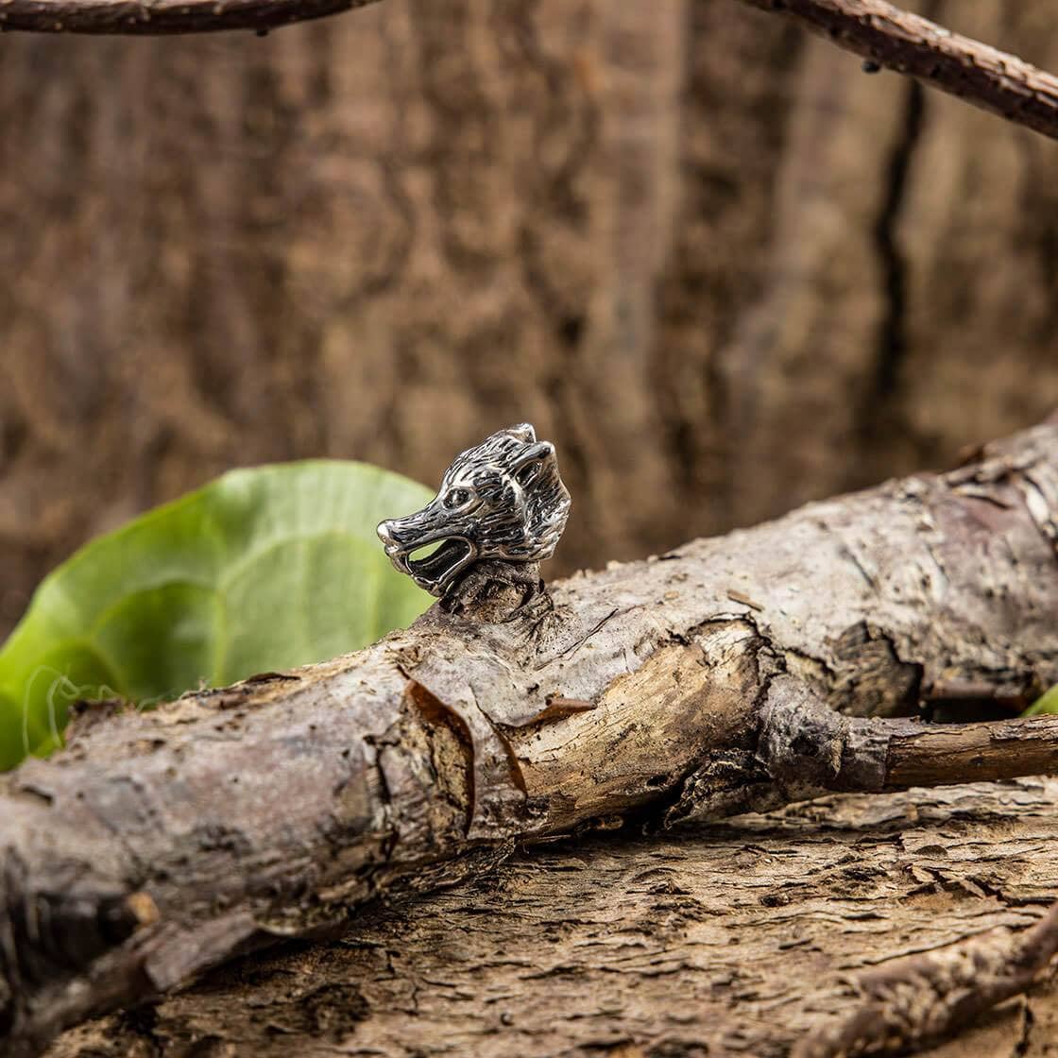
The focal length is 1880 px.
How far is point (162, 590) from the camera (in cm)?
22.0
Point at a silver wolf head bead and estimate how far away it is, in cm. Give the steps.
Pixel: (484, 511)
Edges: (399, 569), (557, 465)
Apparent size = sqrt((557 - 399)**2 + (569 - 465)**2) = 189 px
True size ~ 1.7 cm
Depth = focal length * true size / apparent size = 1880 * 1.7 / 189 = 16.9 cm
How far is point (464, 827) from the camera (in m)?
0.162
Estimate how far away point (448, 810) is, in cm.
16.1
